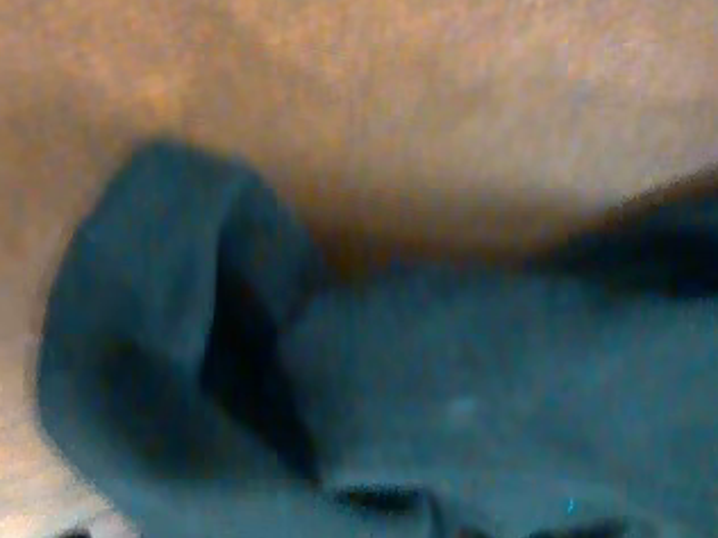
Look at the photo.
The estimated depth of point <355, 264> from the camera is 176mm.
Point <446, 164> and point <223, 269> sit about 57mm from each other.
From the viewpoint of this photo, point <223, 269> is 164mm away.
Point <357, 182> is at a depth of 173mm.
Point <660, 137> is at a depth of 180mm.
